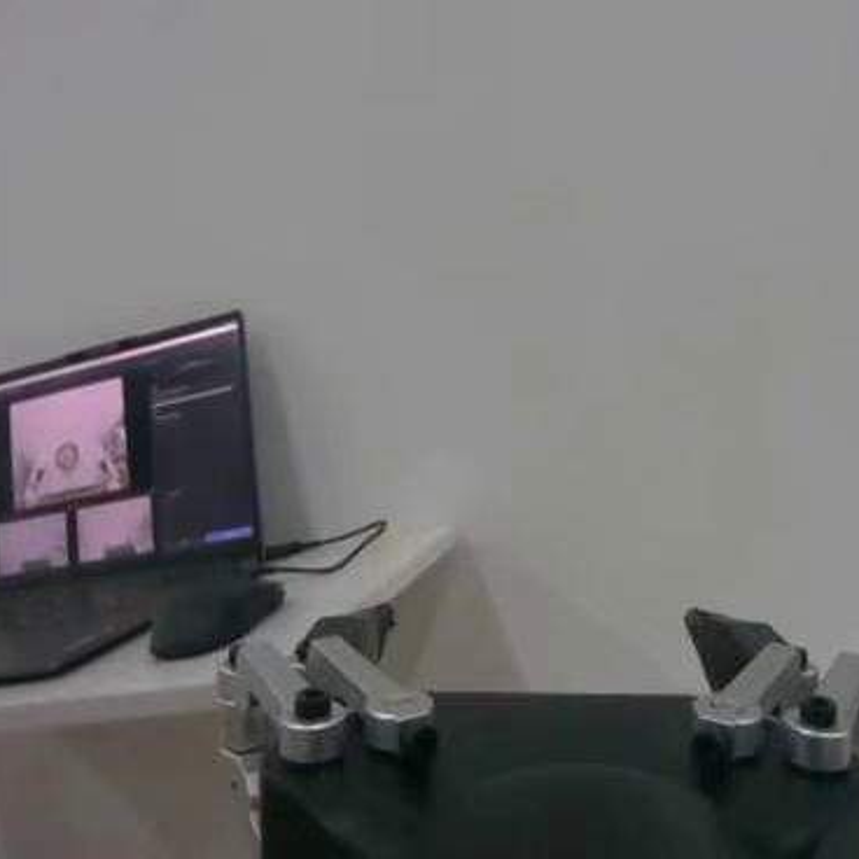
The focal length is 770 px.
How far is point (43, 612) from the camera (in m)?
0.657
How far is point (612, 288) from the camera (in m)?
0.693
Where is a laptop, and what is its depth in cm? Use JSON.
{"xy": [120, 517], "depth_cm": 76.9}
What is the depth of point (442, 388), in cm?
73.9
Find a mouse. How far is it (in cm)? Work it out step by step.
Position in the image: (213, 612)
Edges: (153, 631), (282, 598)
Apparent size = √((282 − 153)² + (631 − 598)²) = 133 px
Physical size ≈ 8.7 cm
Depth = focal length × physical size / apparent size = 770 × 8.7 / 133 = 50.4 cm
